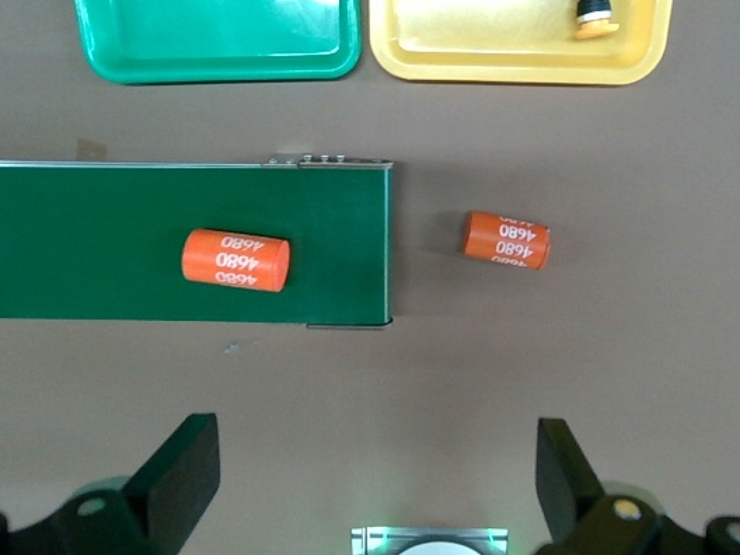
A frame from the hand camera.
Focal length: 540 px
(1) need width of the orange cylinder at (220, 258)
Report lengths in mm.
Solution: 47
